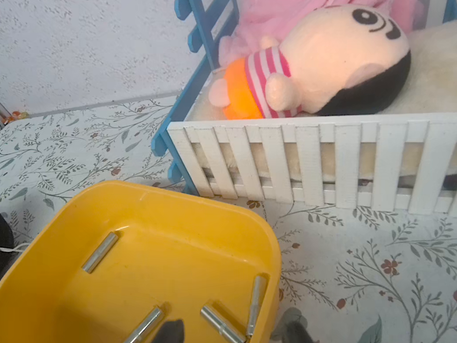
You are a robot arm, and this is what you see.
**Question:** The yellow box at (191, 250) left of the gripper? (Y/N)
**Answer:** Y

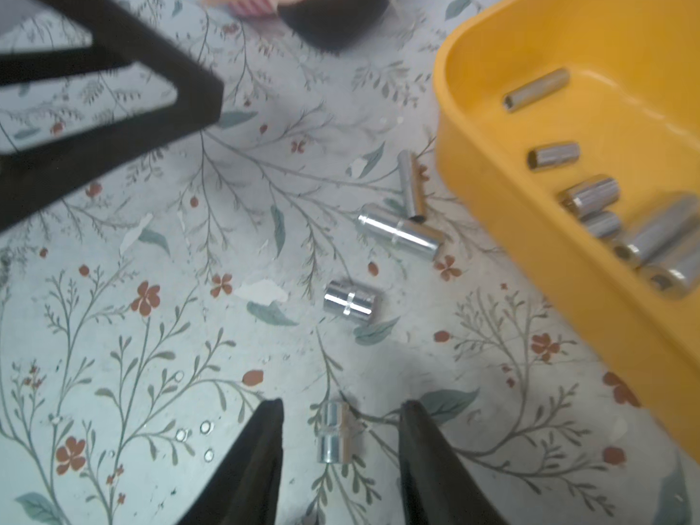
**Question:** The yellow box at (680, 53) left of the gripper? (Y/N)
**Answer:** N

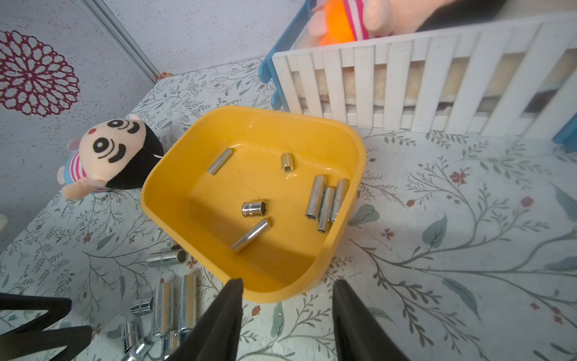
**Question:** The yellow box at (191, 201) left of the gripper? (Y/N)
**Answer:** Y

